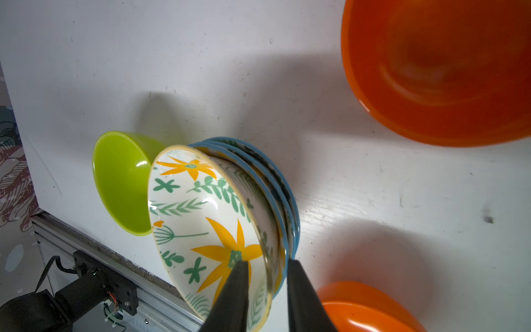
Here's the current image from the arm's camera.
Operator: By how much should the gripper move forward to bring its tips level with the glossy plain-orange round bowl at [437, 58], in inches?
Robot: 3.0 inches.
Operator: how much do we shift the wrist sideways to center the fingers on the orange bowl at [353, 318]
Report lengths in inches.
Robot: Right 3.1 inches.
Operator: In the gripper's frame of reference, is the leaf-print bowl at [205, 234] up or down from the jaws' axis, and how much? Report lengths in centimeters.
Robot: Down 3.9 centimeters.
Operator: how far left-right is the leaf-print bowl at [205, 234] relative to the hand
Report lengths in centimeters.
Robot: Left 5.5 centimeters.
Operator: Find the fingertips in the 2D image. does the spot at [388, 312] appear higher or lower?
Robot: Lower.
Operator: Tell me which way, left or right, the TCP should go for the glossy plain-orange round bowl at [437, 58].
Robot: Right.
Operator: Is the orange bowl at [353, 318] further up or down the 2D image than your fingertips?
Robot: Down.
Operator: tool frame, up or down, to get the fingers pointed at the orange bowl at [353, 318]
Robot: Down.
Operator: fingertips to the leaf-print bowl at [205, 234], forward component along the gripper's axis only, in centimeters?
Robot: 6.0 centimeters.
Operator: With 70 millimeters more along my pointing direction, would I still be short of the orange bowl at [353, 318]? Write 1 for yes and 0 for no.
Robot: 0
